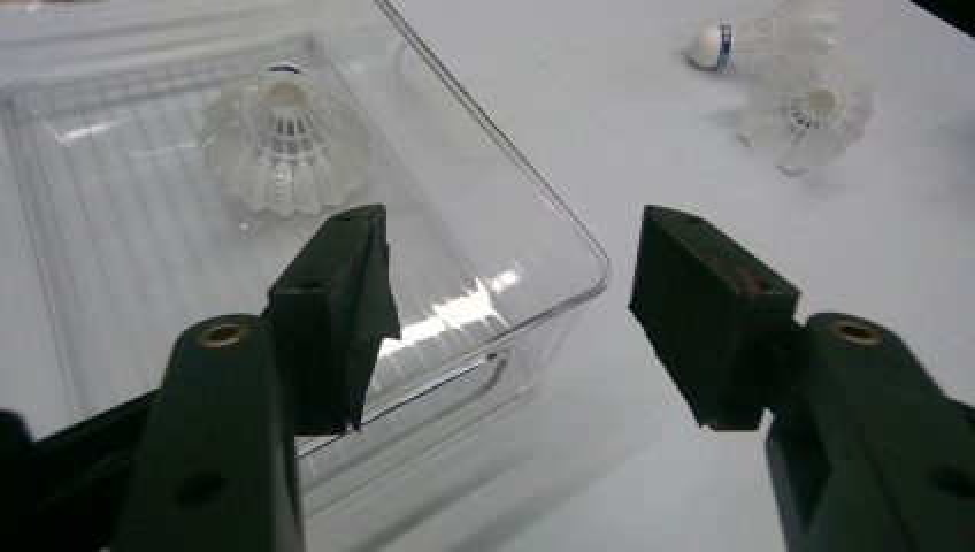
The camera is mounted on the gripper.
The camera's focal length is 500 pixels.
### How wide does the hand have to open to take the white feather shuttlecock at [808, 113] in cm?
6.1

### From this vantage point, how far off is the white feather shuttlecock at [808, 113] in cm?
28.8

